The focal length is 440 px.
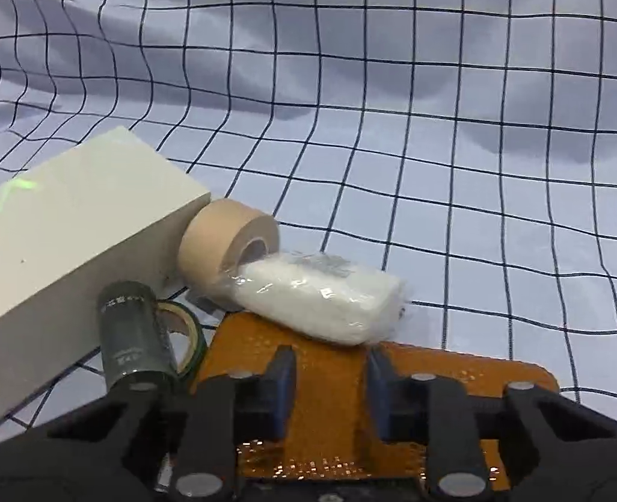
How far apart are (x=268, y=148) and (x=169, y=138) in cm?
7.8

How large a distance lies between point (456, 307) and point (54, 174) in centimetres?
22.1

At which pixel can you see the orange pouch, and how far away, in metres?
[442, 362], 0.177 metres

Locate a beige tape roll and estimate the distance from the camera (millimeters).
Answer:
[225, 250], 188 millimeters

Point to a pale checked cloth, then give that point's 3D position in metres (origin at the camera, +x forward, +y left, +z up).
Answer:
(472, 121), at (0.300, -0.117, 0.093)

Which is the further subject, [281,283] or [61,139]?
[61,139]

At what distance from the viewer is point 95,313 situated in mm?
184

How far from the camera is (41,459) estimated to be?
5.5cm

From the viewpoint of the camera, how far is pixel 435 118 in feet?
1.02

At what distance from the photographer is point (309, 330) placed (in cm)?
17.8

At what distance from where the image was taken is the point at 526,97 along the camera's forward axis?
0.889ft

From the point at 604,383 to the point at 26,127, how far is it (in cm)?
46.4

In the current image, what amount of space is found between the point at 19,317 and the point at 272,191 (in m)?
0.17

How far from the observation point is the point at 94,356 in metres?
0.20

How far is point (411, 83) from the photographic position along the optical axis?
30.6 centimetres

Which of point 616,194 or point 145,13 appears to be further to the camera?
point 145,13

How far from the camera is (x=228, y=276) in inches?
7.45

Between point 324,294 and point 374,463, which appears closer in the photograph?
point 374,463

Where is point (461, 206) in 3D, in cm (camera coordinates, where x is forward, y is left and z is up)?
(27.4, -9.7, 2.8)

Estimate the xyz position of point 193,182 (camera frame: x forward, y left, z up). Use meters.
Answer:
(0.208, 0.055, 0.032)
